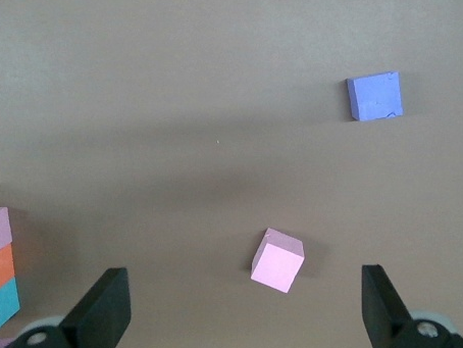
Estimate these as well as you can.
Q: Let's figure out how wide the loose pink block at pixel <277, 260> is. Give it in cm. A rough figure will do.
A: Roughly 7cm.
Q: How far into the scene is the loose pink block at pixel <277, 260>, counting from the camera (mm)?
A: Roughly 569mm.
